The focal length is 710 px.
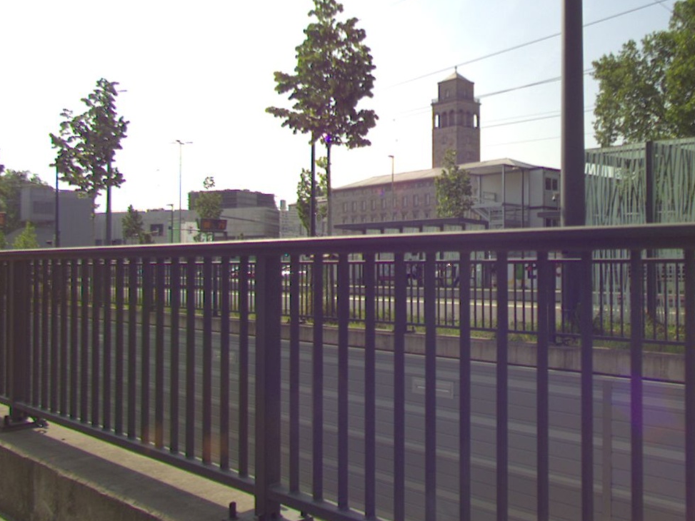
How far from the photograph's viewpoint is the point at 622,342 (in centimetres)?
813

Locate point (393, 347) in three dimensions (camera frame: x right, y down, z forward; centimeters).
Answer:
(67, 119, 1000)

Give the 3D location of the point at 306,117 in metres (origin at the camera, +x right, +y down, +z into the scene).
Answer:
(-0.73, -2.55, 13.19)

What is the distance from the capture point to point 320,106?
12843 mm

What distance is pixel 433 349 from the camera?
9433mm

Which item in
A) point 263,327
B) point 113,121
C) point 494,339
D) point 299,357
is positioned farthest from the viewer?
point 113,121

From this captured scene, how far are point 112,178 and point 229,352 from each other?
31.9 ft

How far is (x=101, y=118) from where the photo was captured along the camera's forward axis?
66.5ft

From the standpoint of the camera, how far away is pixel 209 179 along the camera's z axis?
46.4 meters

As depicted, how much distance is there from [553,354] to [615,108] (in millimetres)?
50763

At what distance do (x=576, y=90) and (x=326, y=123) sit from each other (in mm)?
5010

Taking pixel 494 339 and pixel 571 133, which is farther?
pixel 571 133

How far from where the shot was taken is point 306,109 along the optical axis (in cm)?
1400

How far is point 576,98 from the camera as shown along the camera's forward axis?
9651mm

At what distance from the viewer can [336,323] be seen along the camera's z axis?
12.6 metres

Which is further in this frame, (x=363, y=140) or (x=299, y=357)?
(x=363, y=140)

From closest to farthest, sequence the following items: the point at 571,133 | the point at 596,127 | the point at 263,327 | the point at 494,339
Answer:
the point at 494,339 → the point at 571,133 → the point at 263,327 → the point at 596,127

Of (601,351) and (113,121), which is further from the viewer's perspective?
(113,121)

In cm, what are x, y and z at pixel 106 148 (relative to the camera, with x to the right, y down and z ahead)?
(-652, -302, 2050)

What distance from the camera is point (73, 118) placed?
21.1 m

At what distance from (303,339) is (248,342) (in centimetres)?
150

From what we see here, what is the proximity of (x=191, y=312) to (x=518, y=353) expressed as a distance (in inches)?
387

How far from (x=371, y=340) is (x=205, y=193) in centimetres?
3734
